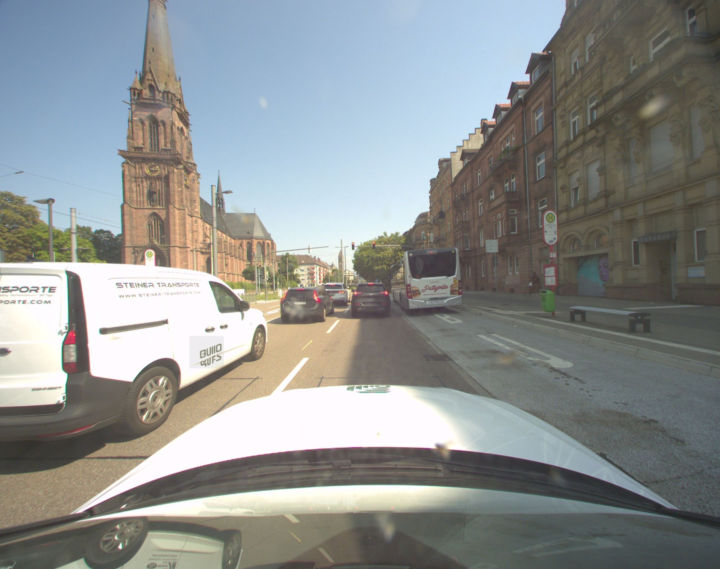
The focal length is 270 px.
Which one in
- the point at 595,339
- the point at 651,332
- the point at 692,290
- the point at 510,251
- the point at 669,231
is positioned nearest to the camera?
the point at 595,339

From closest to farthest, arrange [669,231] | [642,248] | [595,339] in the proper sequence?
[595,339]
[669,231]
[642,248]

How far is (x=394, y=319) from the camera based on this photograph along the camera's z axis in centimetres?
1179

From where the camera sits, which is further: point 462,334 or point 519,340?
point 462,334

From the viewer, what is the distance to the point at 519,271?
23125 millimetres

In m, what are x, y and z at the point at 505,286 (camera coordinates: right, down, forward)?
(13.32, 0.32, 25.45)

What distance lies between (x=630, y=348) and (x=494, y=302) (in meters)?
12.4

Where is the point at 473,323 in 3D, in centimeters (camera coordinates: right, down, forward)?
(370, 137, 923)

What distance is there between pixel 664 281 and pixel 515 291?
448 inches

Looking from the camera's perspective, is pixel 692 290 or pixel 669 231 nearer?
pixel 692 290

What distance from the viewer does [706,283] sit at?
10.2 metres

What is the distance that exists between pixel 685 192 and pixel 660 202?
0.96 metres

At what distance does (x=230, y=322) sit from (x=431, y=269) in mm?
9399

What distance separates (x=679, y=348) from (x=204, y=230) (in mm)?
87329

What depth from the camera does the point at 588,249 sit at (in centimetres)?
1618

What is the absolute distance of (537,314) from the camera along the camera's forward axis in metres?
9.83

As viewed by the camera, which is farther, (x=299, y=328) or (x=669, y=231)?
(x=669, y=231)

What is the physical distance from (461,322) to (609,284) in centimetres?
1066

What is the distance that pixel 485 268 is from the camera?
99.9ft

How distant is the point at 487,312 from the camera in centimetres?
1082

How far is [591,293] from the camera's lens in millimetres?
17108

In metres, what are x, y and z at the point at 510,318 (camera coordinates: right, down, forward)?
(4.88, 1.17, 9.03)

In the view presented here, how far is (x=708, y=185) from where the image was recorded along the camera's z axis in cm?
1013
